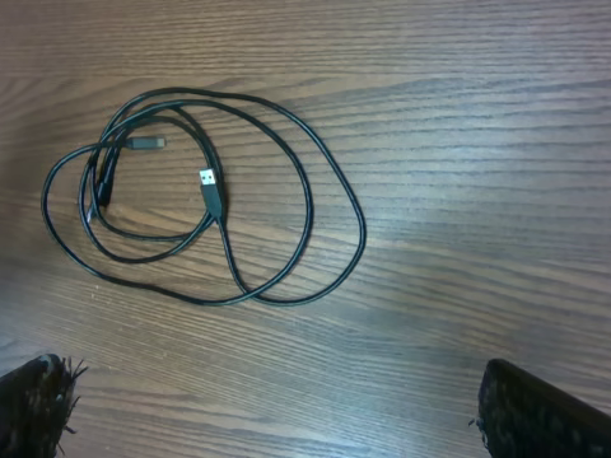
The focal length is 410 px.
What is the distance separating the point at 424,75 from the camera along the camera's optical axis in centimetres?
30.1

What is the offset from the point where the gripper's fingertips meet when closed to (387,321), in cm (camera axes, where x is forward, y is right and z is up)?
(22.1, 6.7, -3.5)

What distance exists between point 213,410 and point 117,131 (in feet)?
0.897

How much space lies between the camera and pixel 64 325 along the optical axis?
0.413 metres

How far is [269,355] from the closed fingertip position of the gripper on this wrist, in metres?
0.262

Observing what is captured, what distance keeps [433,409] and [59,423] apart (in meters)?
0.279

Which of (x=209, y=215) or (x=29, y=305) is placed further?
(x=29, y=305)

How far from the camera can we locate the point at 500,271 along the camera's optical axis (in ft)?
0.956

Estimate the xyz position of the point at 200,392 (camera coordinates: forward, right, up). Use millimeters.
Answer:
(367, -95, -148)

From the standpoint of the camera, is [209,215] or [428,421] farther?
[209,215]

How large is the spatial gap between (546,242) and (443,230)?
6.5 cm

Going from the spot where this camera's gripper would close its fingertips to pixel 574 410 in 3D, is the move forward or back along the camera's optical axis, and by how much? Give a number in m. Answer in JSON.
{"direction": "back", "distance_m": 0.024}

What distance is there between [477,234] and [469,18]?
15.1cm

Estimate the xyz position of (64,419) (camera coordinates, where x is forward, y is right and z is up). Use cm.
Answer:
(9.2, -5.6, -4.4)

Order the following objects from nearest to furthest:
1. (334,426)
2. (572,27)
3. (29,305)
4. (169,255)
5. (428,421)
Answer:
1. (572,27)
2. (428,421)
3. (334,426)
4. (169,255)
5. (29,305)

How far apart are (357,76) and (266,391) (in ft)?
0.868

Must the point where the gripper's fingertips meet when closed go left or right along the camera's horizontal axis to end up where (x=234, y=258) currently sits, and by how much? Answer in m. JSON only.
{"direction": "left", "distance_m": 0.055}

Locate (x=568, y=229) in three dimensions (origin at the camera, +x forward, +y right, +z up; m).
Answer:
(0.279, 0.172, 0.000)

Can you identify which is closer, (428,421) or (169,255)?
(428,421)

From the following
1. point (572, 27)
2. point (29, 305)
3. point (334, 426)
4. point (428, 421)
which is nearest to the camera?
point (572, 27)

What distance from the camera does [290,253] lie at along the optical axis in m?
0.336

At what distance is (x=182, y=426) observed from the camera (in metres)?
0.375

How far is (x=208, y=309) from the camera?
1.185ft

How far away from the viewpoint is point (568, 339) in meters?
0.281

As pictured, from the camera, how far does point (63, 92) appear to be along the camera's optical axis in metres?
0.402

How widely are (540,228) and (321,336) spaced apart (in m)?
0.175

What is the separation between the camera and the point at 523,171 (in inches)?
11.22
